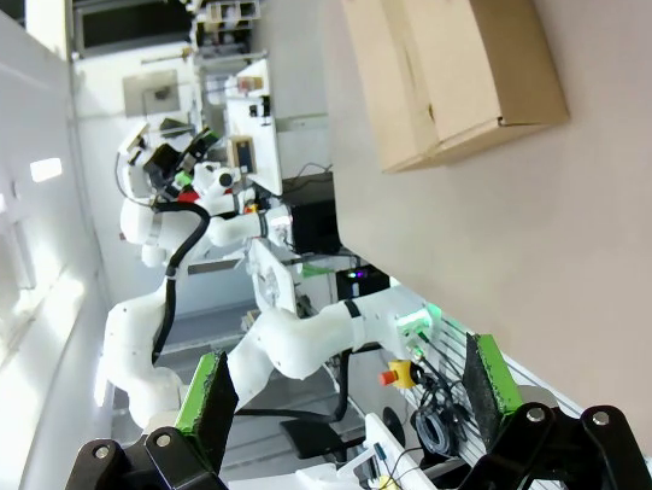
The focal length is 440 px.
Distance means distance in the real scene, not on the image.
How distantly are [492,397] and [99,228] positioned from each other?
6.408 meters

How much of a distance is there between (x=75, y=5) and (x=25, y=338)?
4.927 meters

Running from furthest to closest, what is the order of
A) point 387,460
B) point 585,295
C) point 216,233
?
point 216,233
point 387,460
point 585,295

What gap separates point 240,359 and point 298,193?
130.9 cm

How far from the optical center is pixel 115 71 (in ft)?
17.645

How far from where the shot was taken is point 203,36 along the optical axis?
16.538 ft

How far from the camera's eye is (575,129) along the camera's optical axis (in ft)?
1.286

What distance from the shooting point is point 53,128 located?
4.416m

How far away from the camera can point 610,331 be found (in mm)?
390

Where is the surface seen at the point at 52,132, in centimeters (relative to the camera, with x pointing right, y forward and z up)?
(-323.6, 435.6, 134.5)

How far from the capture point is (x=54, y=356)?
3.340 meters

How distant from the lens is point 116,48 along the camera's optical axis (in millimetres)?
5400

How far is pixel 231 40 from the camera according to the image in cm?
519.6

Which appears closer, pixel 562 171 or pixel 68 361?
pixel 562 171

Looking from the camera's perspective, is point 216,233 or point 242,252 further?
point 242,252

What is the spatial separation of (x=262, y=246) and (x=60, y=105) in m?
4.160

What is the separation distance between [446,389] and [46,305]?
3794 mm

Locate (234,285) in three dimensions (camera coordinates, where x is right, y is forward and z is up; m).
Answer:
(-1.294, 6.071, -0.568)

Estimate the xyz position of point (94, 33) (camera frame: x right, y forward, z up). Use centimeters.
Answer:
(-337.3, 523.4, 309.5)

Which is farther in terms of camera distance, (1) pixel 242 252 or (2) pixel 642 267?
(1) pixel 242 252

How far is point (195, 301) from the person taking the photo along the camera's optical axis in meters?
5.974

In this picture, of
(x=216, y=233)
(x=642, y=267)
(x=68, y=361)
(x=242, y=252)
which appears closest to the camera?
(x=642, y=267)

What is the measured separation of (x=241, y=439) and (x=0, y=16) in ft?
15.307
